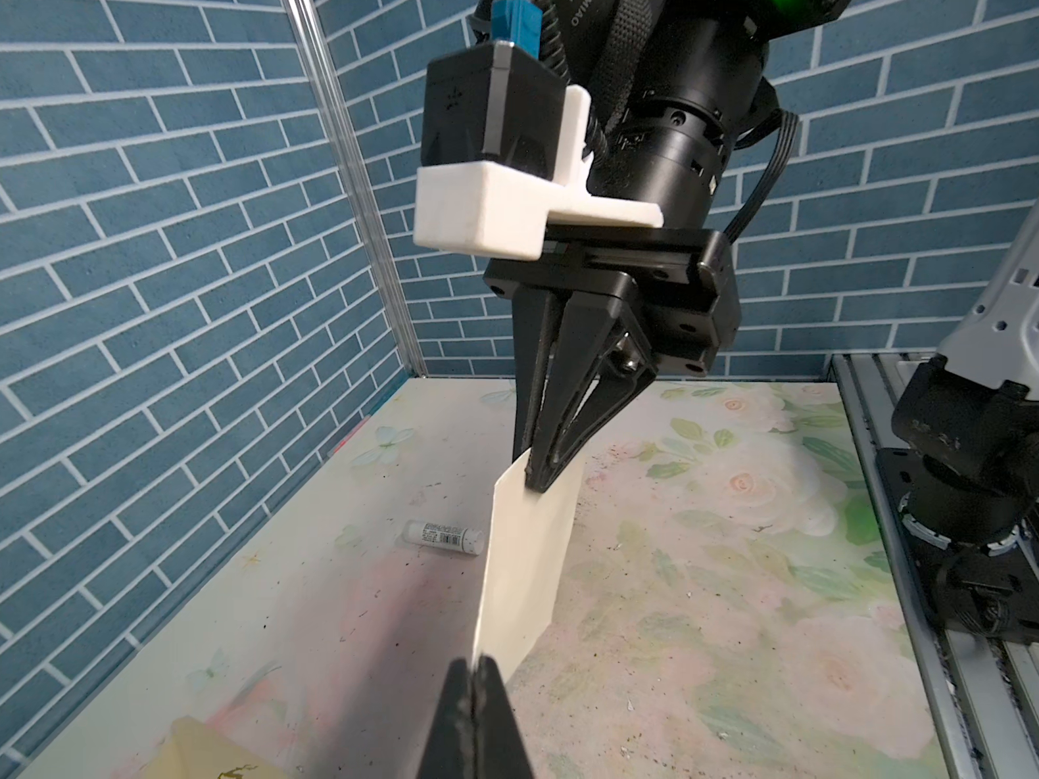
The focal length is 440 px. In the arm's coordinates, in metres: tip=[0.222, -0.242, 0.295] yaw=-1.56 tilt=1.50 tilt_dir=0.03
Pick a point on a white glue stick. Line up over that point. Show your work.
White glue stick: pixel (444, 537)
Spot straight below the gripper: below the image
Offset right in the image ~ -0.089 m
Offset up in the image ~ 0.322 m
Image right, in the arm's axes = (cos(yaw), sin(yaw)) = (cos(-1.56), sin(-1.56)) = (0.011, -1.000)
Image up, in the arm's axes = (-sin(yaw), cos(yaw)) = (1.000, 0.011)
Move = offset right * image right + offset up * image up = -0.089 * (0.011, -1.000) + 0.322 * (1.000, 0.011) = (0.321, 0.093) m
Goal = tip + move = (0.222, -0.242) + (0.321, 0.093) = (0.543, -0.149) m
Distance to move = sqrt(0.321**2 + 0.093**2) = 0.334 m
Lined up already (within 0.02 m)? 0.334 >= 0.02, so no
